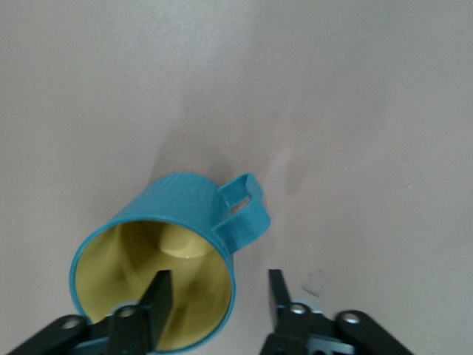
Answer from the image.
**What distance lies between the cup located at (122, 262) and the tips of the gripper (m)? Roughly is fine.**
0.07 m

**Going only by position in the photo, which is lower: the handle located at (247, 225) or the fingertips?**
the fingertips

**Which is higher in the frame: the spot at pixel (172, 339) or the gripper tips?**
the gripper tips

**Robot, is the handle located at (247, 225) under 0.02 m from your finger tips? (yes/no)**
no

